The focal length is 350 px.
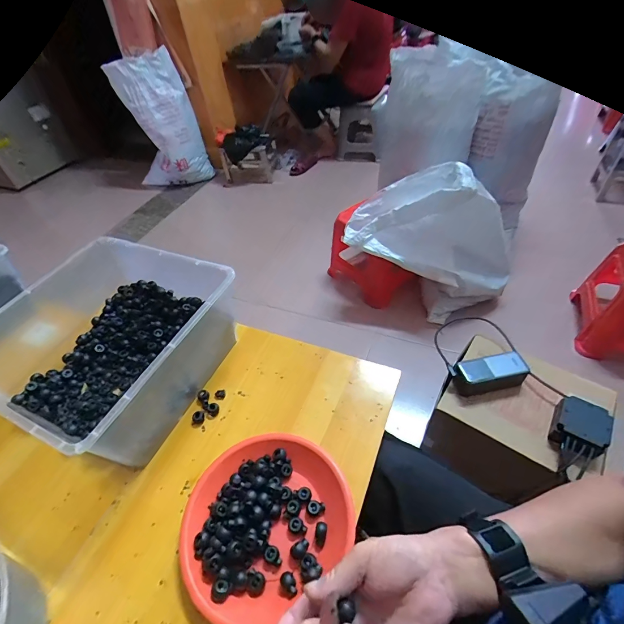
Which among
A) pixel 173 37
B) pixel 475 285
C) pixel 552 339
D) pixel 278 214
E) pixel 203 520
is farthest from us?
pixel 278 214

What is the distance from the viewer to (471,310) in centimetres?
120.1

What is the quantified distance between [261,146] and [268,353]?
4.543 ft

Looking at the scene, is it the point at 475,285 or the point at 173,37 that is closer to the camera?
the point at 475,285

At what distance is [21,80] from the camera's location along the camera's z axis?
64.08 inches

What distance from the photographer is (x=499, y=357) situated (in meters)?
0.686

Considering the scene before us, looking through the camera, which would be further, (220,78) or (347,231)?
(220,78)

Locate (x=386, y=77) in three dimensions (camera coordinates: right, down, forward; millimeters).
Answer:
(241, -760, 1126)

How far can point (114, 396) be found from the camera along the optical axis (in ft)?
1.781

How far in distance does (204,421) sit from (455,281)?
84.8cm

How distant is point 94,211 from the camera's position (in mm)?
2027

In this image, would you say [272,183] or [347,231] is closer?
[347,231]

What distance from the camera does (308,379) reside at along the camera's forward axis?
54.9 cm

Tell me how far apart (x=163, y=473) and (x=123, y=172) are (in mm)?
1826

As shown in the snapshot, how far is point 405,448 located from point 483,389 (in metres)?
0.280

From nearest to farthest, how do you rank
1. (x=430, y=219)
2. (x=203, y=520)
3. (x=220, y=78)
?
1. (x=203, y=520)
2. (x=430, y=219)
3. (x=220, y=78)

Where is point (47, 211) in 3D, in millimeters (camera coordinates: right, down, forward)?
(-1556, -592, 2049)

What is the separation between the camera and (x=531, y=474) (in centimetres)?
61.4

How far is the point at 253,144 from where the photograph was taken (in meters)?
1.633

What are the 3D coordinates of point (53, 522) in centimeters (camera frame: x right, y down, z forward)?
(-32.6, 26.5, 43.8)

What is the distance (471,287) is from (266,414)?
33.73 inches

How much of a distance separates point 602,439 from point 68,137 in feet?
8.024

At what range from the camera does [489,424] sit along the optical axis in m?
0.649
